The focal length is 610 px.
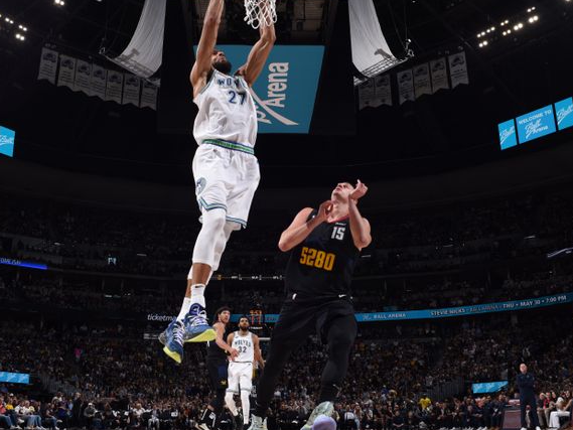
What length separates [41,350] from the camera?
34462mm

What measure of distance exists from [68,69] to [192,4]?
45.3 feet

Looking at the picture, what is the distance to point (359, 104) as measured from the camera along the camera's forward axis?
32308mm

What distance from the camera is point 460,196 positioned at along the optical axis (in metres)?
41.4

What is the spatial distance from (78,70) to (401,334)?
25.6 metres

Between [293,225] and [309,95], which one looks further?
[309,95]

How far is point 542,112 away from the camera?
113 ft

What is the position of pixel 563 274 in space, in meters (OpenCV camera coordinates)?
(16.52, 3.53, 37.26)

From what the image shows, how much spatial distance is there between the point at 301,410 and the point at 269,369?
905 inches

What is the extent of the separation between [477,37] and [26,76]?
2470 cm

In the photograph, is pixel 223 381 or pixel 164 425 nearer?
pixel 223 381

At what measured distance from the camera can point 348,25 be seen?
18.4 m

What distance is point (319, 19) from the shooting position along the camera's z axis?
18.0 metres

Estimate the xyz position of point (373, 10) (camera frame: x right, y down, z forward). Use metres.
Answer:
(2.79, -6.59, 19.61)

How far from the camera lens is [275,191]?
43.3 m

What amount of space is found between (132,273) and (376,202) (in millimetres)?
17386

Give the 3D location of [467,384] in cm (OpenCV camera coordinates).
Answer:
(956, 893, 3302)

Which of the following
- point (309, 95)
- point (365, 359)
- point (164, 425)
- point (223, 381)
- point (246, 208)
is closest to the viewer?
point (246, 208)

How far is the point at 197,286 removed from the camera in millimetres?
5220

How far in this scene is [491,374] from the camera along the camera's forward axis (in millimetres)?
32644

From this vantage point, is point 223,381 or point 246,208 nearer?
point 246,208

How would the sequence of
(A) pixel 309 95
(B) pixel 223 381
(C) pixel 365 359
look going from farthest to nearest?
(C) pixel 365 359, (A) pixel 309 95, (B) pixel 223 381

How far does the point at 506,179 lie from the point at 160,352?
2431 centimetres
